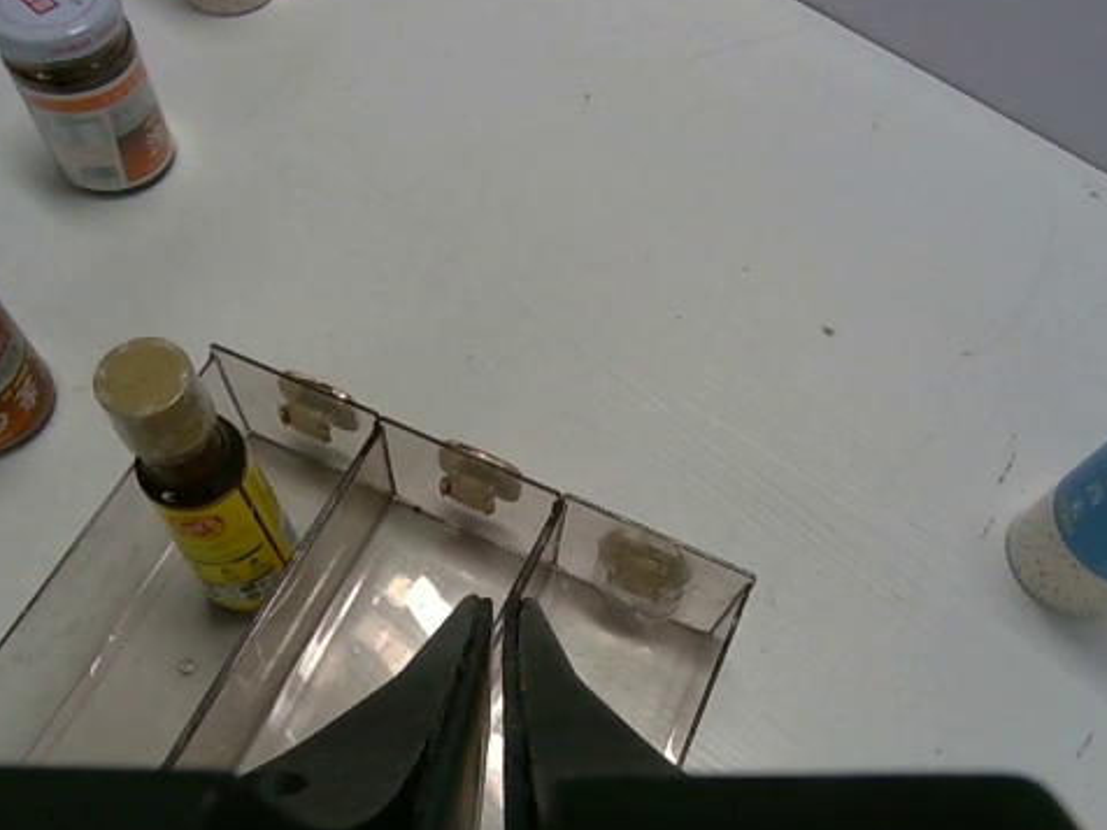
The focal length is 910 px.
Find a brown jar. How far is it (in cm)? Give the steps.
Location: (59, 29)
Endpoints: (25, 104), (136, 44)
Apparent size = √((136 − 25)² + (104 − 44)²) = 126 px
Actual size ≈ 6.0 cm
Distance from the camera = focal length × actual size ÷ apparent size = 910 × 6.0 ÷ 126 = 43.3 cm
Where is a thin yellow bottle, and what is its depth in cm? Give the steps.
Location: (203, 482)
Endpoints: (151, 499), (244, 442)
Apparent size = √((244 − 151)² + (499 − 442)²) = 109 px
Actual size ≈ 3.5 cm
Distance from the camera = focal length × actual size ÷ apparent size = 910 × 3.5 ÷ 109 = 29.2 cm
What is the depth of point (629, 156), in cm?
52.1
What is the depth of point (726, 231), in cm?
50.1
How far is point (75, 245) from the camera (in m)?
0.472
